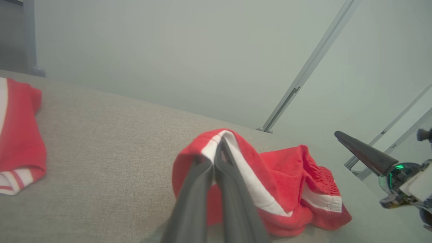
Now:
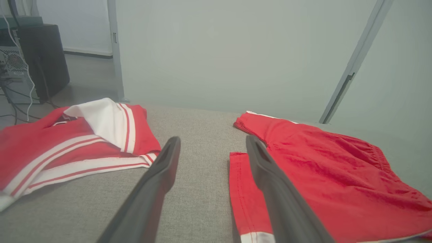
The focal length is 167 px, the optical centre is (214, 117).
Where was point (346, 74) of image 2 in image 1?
[292, 87]
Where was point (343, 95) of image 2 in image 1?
[287, 105]
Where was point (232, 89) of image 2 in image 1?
[182, 81]
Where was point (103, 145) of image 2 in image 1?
out of view
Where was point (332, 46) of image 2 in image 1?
[287, 57]
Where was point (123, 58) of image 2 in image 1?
[38, 10]
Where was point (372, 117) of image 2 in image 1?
[306, 129]
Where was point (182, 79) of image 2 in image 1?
[121, 56]
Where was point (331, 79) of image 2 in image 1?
[280, 89]
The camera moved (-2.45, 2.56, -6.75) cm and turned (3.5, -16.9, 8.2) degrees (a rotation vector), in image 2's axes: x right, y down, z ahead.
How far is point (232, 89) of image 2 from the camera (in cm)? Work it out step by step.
In image 1: (182, 81)
Lens distortion: small
With the camera's turn undone = (182, 81) rotated by (-3.5, 16.9, -8.2) degrees = (228, 93)
Disparity in x = 228 - 232 = -4 px, too small to triangulate
Estimated depth ≈ 70.3 cm
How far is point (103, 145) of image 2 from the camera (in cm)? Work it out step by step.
In image 1: out of view, so can't triangulate
Estimated depth ≈ 24.0 cm
